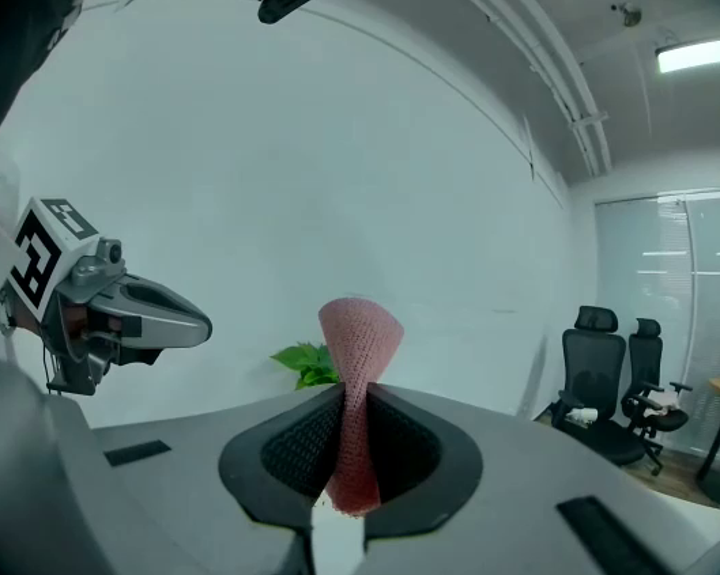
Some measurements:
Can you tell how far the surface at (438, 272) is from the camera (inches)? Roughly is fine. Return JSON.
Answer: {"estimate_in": 28}
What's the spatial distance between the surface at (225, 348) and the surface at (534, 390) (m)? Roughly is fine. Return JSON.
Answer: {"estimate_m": 2.10}
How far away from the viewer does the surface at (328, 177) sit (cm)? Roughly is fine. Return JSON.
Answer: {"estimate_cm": 53}
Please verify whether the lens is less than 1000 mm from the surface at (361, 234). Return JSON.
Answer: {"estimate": true}
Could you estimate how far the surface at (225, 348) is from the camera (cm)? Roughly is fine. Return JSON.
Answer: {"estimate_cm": 44}
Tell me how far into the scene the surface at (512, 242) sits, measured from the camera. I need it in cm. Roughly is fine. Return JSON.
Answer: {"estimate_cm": 95}
